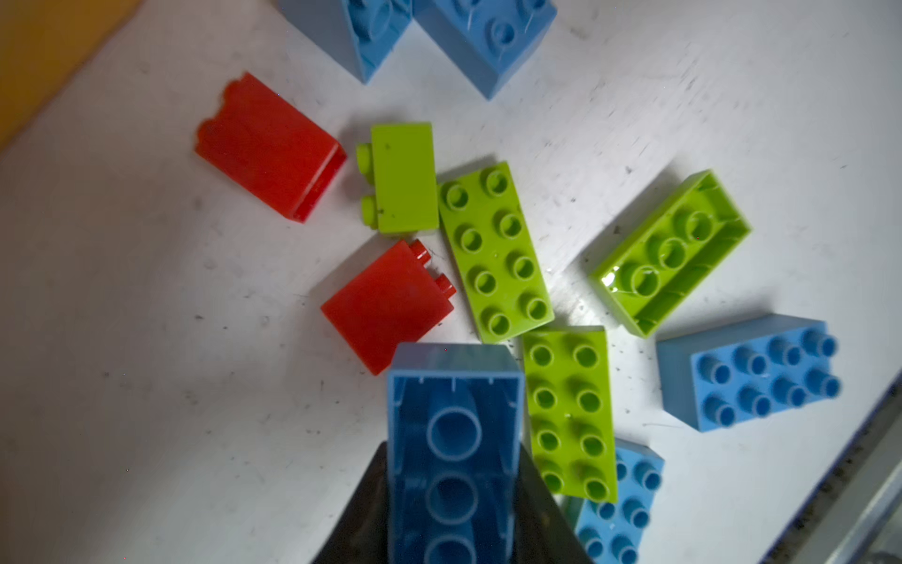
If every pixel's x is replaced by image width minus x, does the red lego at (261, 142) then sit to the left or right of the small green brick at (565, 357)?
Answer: right
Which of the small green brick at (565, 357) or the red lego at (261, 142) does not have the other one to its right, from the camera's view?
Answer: the small green brick
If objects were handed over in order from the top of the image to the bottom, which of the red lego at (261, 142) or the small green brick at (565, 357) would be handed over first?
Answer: the red lego
